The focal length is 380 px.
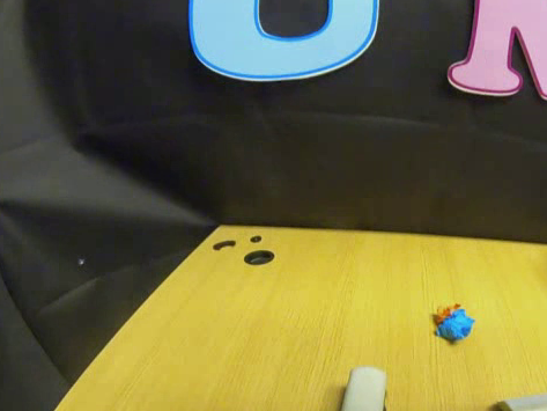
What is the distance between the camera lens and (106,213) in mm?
686

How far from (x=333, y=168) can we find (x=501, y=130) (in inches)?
11.74

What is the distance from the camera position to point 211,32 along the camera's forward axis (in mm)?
556

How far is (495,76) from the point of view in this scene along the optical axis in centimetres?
48.4

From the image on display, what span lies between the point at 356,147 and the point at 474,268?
0.302 meters

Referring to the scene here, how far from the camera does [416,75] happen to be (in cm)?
53.0

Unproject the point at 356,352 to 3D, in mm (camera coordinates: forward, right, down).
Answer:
(379, 91, 188)

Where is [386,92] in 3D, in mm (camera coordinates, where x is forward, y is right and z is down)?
(555, 168, -215)

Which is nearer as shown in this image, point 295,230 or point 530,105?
point 530,105

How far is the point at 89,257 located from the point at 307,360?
51.6 cm

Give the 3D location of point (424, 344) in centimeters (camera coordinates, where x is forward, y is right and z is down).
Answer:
(37.2, 17.4, 18.0)

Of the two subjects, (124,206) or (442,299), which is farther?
(124,206)

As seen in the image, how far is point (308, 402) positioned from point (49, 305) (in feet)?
1.887

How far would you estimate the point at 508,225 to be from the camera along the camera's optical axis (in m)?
0.588

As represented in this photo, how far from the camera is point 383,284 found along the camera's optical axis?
0.511 metres

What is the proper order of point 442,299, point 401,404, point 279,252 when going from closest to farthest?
point 401,404 → point 442,299 → point 279,252

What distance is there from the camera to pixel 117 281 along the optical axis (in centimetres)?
69.5

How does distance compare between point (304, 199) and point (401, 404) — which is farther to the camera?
point (304, 199)

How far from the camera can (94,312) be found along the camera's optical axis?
2.154 feet

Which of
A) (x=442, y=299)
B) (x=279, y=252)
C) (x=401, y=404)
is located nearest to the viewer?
(x=401, y=404)

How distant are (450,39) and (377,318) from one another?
1.622 feet

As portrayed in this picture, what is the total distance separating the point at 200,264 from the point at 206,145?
0.793ft

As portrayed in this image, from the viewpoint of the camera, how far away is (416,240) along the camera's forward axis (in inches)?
25.14
